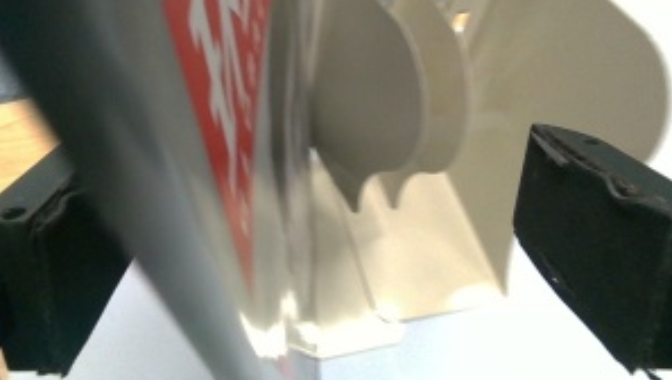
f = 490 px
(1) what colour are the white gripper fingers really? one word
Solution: Black
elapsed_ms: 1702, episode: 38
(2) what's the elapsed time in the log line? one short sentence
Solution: The elapsed time is 1702 ms.
(3) Estimate the camera's range to the point at (x=360, y=100). I need it in inches. Return JSON.
Solution: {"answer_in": 10.0}
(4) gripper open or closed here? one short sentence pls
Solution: The gripper is open.
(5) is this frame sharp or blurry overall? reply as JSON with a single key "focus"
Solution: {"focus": "blurry"}
